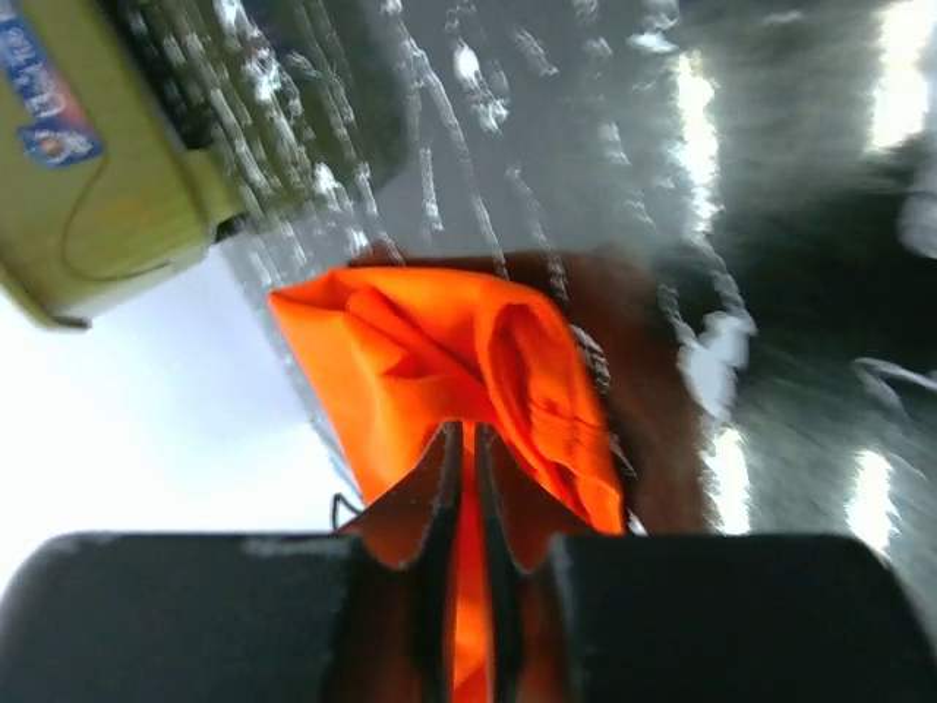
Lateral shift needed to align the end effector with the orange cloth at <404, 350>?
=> Best guess: 0.023 meters to the left.
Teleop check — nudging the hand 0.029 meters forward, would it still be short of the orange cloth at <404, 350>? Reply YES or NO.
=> YES
